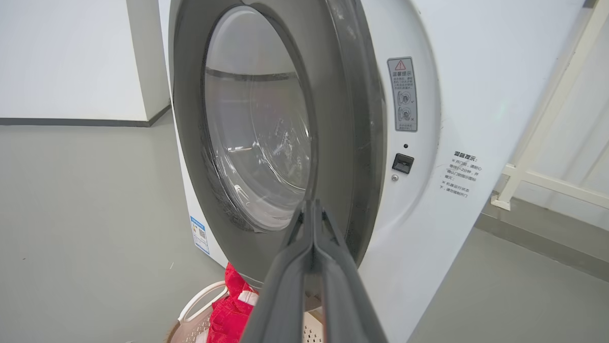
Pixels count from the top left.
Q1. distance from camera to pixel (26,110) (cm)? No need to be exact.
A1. Along the camera's viewing axis, pixel (26,110) is 147 centimeters out.

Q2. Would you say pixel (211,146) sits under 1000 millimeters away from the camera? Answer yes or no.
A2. Yes

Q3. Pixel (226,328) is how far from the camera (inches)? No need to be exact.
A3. Pixel (226,328) appears at a camera distance of 17 inches.

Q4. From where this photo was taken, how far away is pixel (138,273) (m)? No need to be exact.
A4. The range from the camera to pixel (138,273) is 0.68 meters.

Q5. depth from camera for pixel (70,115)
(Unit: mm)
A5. Looking through the camera, pixel (70,115) is about 1567 millimeters away.

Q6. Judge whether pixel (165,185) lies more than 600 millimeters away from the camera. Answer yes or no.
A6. Yes

